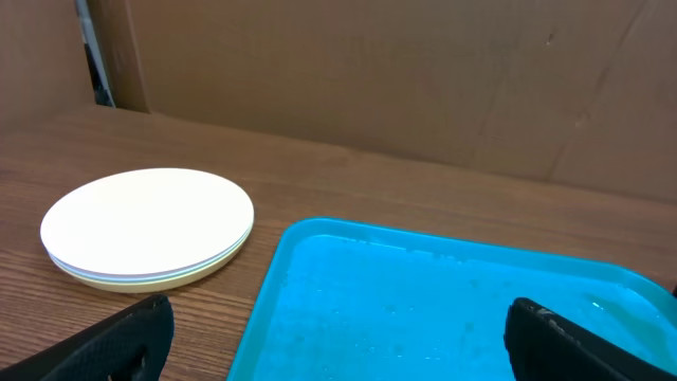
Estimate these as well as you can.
<question>So how far away from us is the point at x=456, y=313 in this picture? No need to be exact.</question>
<answer>314 millimeters.</answer>
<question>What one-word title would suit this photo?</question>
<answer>Tabletop</answer>
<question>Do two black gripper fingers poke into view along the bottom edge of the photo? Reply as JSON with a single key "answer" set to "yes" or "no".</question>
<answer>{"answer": "yes"}</answer>
<question>Depth estimate for the tray at pixel x=423, y=307, please. No need to be exact.</question>
<answer>316 millimeters.</answer>
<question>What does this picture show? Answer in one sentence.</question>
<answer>A stack of pale, round plate-like items sits beside a bright blue tray on a brown wood-grain surface, with a cardboard-like brown panel behind.</answer>
